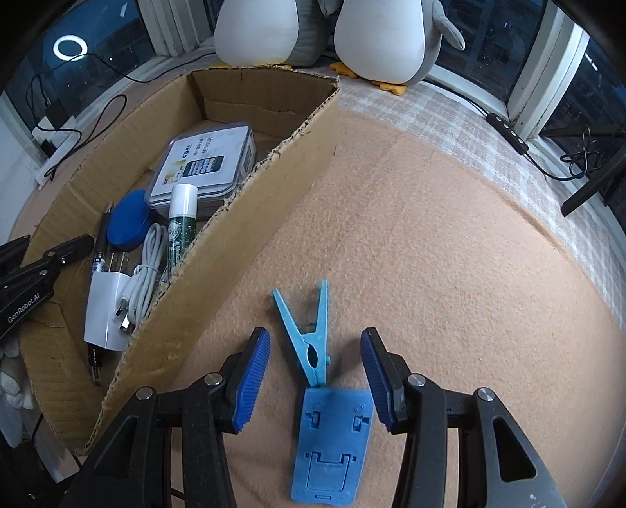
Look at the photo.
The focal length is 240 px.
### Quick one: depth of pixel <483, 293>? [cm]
13.4 cm

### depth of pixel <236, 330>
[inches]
5.1 in

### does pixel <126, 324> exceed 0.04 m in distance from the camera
yep

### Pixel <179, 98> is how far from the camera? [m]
0.159 m

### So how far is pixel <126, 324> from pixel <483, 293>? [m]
0.220 m

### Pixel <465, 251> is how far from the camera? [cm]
14.4 cm

